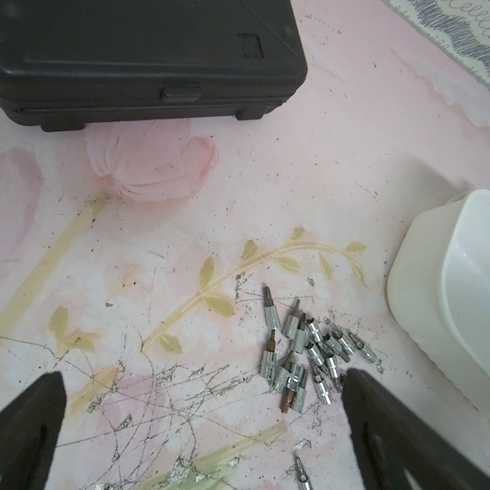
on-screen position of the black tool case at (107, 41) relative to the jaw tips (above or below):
above
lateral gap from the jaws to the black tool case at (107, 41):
59 mm to the left
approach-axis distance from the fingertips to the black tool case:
148 mm
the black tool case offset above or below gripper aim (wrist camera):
98 mm up
